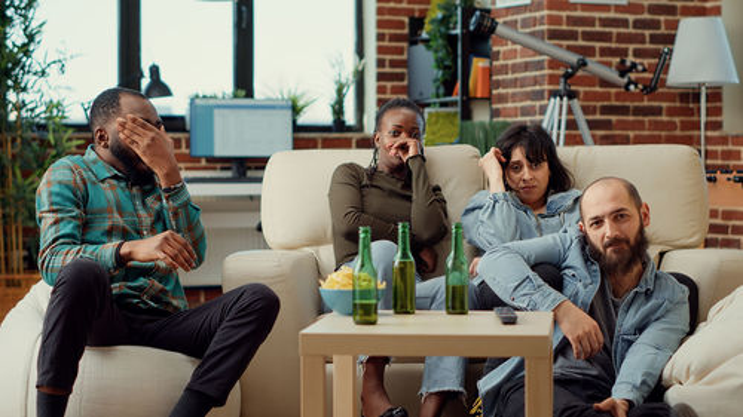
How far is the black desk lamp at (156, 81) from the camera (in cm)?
541.4
